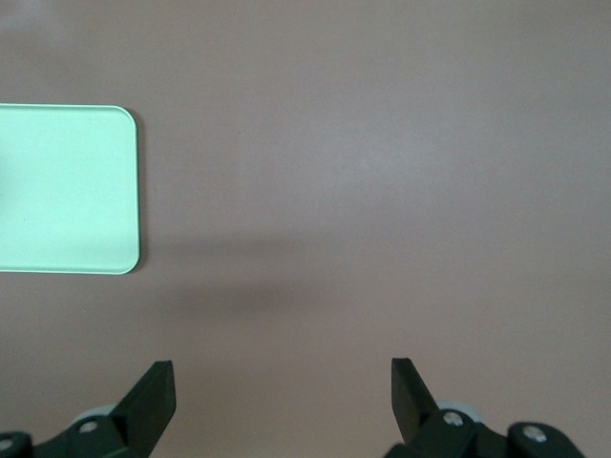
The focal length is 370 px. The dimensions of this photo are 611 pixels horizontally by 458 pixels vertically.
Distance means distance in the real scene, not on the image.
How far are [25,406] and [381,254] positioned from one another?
66.5cm

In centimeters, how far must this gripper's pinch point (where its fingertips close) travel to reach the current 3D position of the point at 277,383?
49.8

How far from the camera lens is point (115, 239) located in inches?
23.47

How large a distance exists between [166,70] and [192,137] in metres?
0.110

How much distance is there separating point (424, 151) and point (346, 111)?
0.136 m

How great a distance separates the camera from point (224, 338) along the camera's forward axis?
2.010ft

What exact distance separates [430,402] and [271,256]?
0.490m

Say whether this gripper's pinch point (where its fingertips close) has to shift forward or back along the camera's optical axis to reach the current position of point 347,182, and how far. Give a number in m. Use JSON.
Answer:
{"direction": "forward", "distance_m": 0.415}

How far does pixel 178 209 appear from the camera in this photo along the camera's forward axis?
1.938 feet

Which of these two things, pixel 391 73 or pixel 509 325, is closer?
pixel 391 73

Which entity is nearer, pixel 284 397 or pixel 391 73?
pixel 391 73

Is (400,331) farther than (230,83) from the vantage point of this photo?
Yes

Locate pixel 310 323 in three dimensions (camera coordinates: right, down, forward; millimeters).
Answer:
(5, 153, 606)

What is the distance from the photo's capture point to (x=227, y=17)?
1.824 feet

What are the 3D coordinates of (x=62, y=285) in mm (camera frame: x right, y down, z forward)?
(-409, 92, 610)

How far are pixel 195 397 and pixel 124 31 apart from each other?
0.602 metres

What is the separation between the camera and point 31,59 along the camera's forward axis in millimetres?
570

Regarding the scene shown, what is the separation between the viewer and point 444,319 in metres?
0.600

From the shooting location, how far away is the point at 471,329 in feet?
1.971

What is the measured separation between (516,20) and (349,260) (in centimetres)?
43.9

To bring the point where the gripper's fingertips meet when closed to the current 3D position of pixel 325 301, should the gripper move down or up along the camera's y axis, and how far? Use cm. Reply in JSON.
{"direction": "down", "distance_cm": 5.5}

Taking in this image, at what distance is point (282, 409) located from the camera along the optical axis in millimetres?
624

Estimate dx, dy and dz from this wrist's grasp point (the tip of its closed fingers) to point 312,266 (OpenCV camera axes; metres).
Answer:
(0.018, -0.002, 0.432)

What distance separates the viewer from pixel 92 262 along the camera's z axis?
601 millimetres

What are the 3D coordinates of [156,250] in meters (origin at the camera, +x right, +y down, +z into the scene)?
(-0.247, 0.032, 0.599)
